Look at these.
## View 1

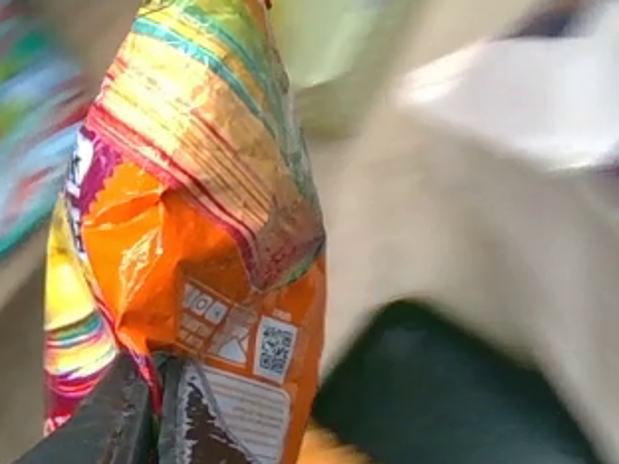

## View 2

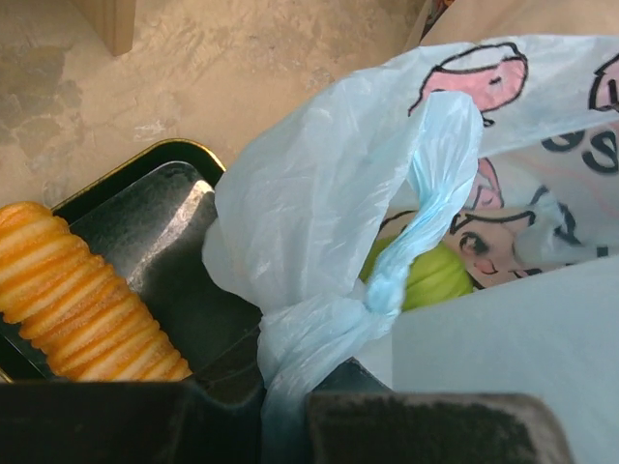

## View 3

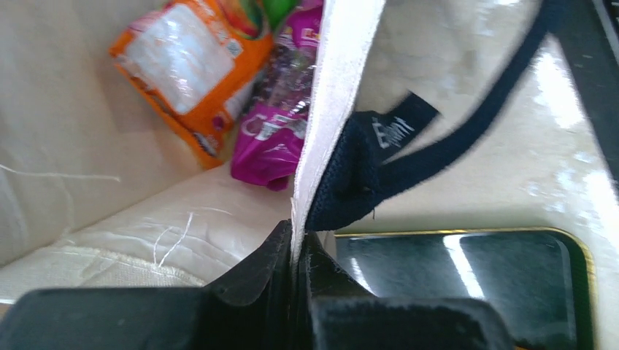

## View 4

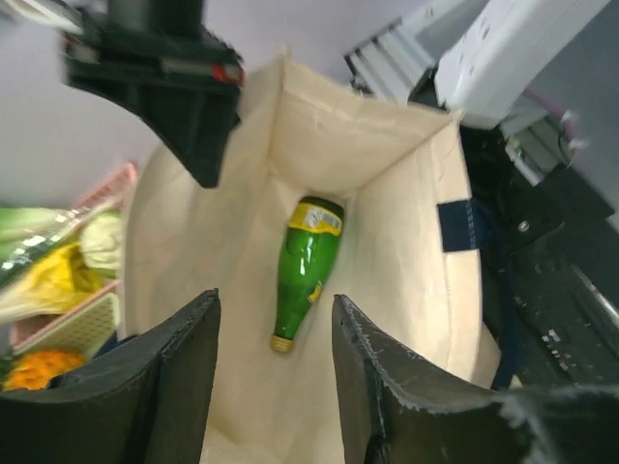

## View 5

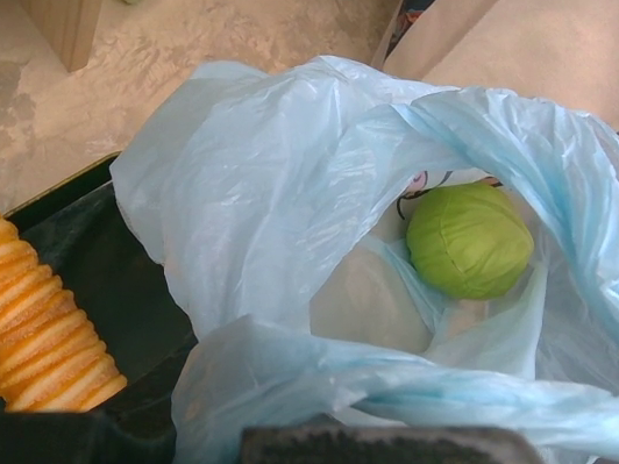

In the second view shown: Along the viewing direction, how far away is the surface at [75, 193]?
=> around 28.4cm
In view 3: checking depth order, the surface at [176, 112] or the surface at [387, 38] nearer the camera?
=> the surface at [176, 112]
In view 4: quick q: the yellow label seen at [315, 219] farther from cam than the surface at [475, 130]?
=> yes
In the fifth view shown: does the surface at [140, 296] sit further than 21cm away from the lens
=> yes
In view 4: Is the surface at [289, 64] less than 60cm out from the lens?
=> yes
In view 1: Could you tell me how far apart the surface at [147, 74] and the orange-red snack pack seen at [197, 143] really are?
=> around 1.5cm
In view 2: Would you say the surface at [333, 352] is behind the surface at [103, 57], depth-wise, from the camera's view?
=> no
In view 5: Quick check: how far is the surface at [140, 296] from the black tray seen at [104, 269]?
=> around 3.0cm
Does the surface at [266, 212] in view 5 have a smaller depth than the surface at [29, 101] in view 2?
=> yes
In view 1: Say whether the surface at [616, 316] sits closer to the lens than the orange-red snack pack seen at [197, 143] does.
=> no
